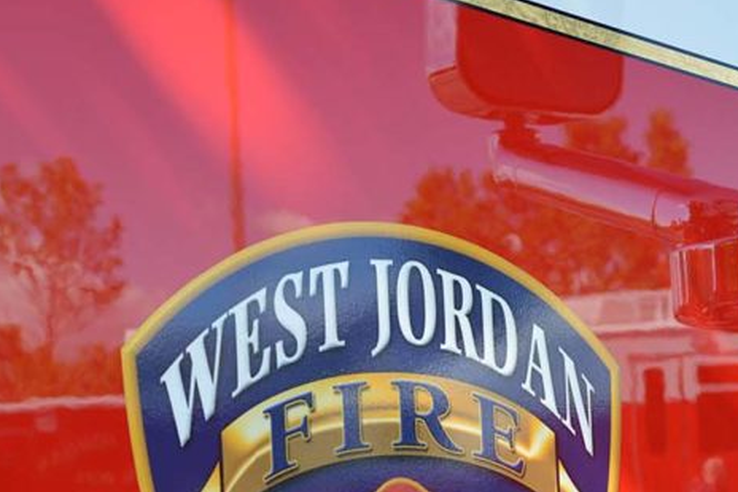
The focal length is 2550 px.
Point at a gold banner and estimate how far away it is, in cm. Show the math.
Location: (379, 433)
Edge pixels: (221, 456), (554, 433)
Apparent span = √((554 - 221)² + (456 - 433)²) = 334 px
Physical span ≈ 20.3 cm
Distance from the camera = focal length · physical span / apparent span = 2550 · 20.3 / 334 = 155.0 cm
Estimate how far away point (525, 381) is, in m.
1.636
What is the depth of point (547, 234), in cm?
166.3
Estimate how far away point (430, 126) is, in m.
1.608
